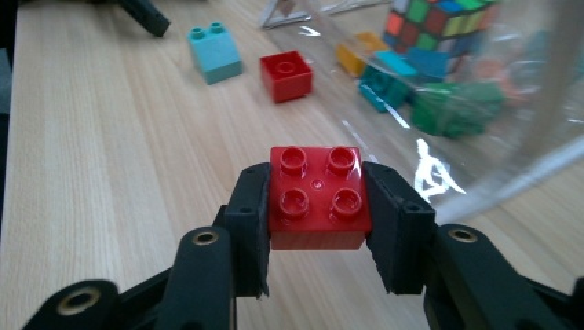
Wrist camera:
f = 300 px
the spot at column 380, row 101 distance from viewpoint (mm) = 223
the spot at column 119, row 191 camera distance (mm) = 179
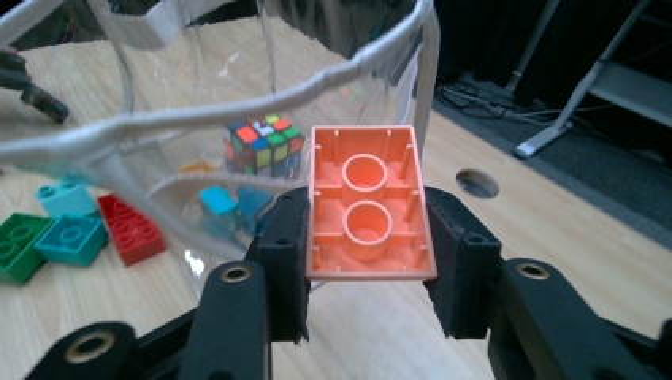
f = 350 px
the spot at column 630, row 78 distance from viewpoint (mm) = 1440
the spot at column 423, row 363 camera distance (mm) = 246
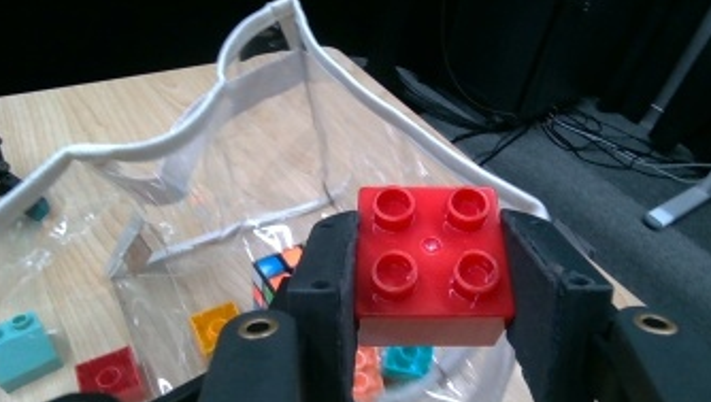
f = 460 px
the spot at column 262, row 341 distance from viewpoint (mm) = 65
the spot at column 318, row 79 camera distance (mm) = 343
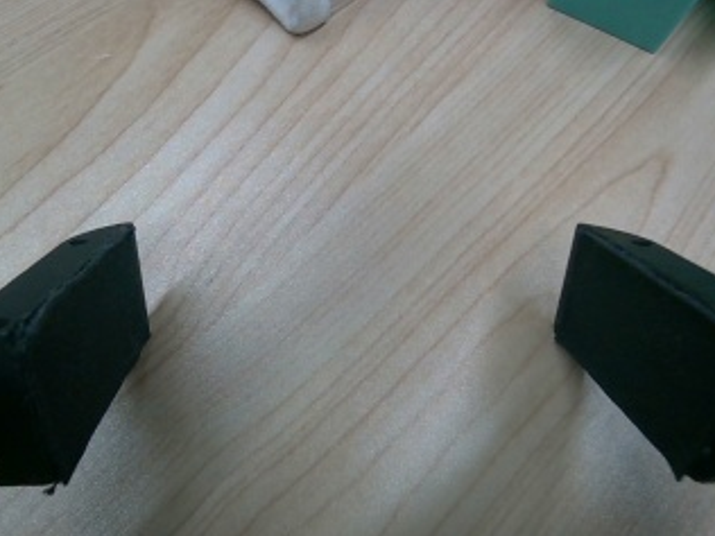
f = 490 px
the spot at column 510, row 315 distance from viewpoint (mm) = 104
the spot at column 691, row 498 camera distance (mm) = 93
